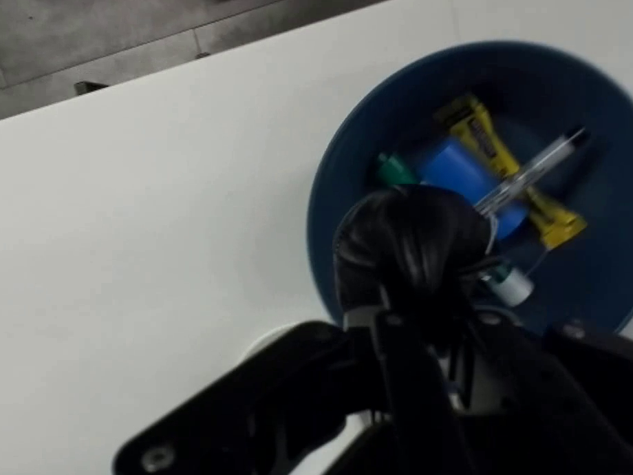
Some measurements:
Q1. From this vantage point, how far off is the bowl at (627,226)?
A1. About 10.3 inches.

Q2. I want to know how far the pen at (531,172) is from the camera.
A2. About 10.1 inches.

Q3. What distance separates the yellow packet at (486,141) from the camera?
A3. About 10.9 inches.

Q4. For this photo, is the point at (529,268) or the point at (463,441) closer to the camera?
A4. The point at (463,441).

